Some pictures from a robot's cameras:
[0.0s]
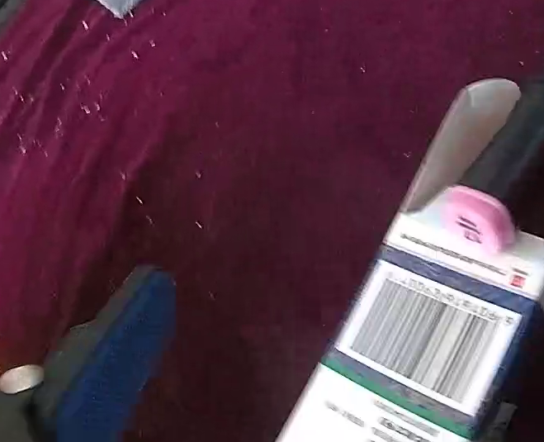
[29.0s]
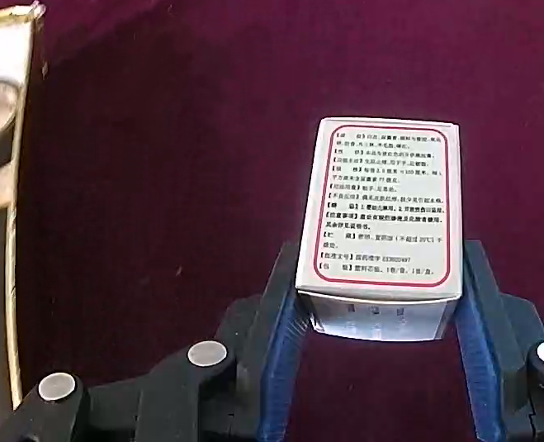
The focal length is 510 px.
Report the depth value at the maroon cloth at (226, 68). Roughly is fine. 297 millimeters
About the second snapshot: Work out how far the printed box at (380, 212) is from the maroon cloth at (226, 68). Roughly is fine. 219 millimeters
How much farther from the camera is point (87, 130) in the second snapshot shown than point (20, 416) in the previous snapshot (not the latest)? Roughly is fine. 197 millimeters
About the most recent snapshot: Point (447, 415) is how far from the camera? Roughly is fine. 183 millimeters
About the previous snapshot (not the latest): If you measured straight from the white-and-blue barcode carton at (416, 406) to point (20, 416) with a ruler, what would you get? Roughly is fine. 68 millimeters
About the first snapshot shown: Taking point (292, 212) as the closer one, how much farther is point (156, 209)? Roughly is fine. 40 millimeters
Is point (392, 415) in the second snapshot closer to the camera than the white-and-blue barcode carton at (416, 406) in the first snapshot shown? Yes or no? no
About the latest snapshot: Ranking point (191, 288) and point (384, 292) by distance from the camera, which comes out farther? point (191, 288)
